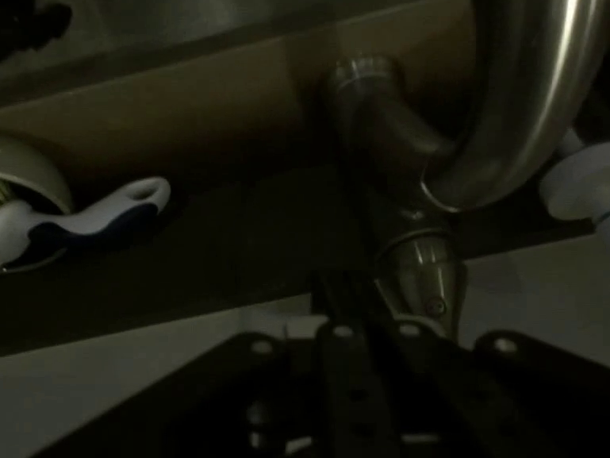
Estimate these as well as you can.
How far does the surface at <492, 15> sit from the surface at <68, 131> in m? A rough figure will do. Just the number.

0.31

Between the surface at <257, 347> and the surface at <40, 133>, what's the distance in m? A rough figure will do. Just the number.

0.34

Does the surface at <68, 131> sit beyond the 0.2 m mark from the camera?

yes

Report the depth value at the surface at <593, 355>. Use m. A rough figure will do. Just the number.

0.42

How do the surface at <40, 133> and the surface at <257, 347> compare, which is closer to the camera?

surface at <257, 347>

